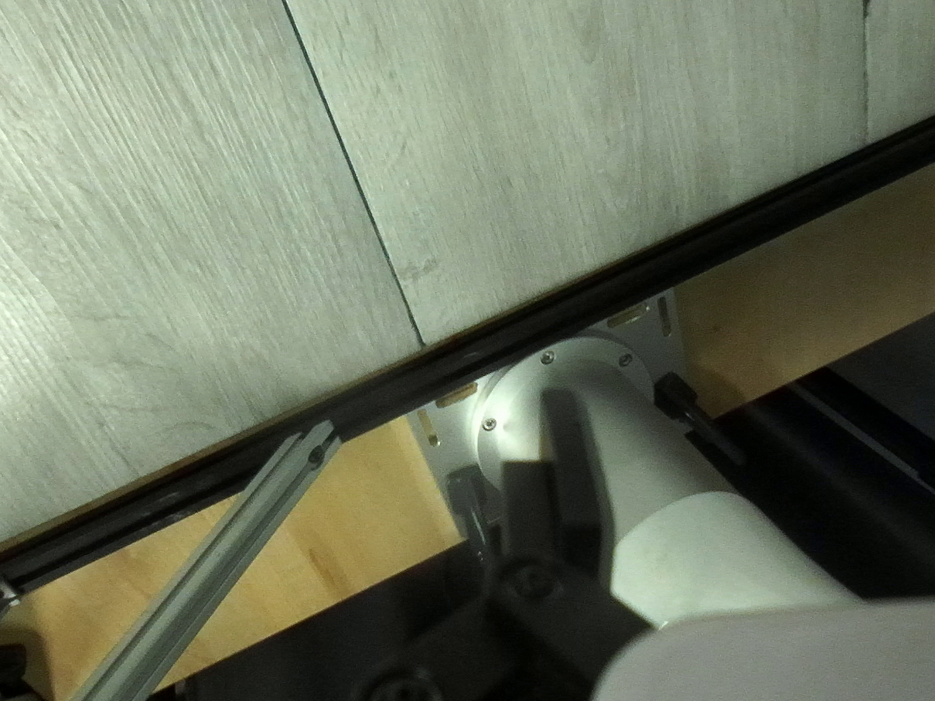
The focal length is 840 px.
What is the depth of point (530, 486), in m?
0.134
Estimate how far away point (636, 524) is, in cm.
40.9
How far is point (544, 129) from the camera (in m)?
0.447
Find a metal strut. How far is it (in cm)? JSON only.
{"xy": [169, 620], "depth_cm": 39.2}
